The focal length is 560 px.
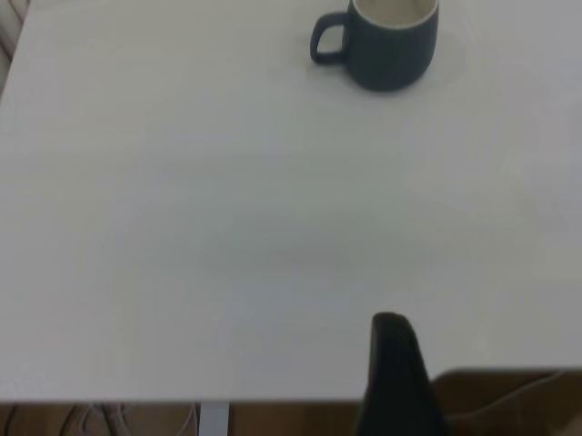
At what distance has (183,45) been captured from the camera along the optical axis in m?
0.618

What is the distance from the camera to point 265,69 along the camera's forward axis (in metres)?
0.601

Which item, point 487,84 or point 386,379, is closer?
point 386,379

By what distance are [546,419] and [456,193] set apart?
3.119ft

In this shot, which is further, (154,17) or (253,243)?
(154,17)

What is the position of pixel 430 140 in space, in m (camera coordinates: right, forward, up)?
(0.133, 0.557, 0.084)

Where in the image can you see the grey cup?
[386, 36]

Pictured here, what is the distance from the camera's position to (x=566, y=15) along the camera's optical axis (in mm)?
620

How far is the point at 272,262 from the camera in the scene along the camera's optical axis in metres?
0.507

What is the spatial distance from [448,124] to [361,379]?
19.85 inches

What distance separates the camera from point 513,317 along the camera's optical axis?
18.85 inches

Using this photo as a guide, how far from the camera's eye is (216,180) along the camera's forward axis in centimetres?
54.5

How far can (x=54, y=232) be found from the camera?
20.70 inches

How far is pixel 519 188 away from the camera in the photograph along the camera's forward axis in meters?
0.531

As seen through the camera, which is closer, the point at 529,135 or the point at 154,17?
the point at 529,135

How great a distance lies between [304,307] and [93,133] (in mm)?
284

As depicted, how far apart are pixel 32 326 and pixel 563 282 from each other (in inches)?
18.25

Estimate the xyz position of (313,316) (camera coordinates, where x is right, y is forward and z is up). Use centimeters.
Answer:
(1.4, 48.4, -8.0)
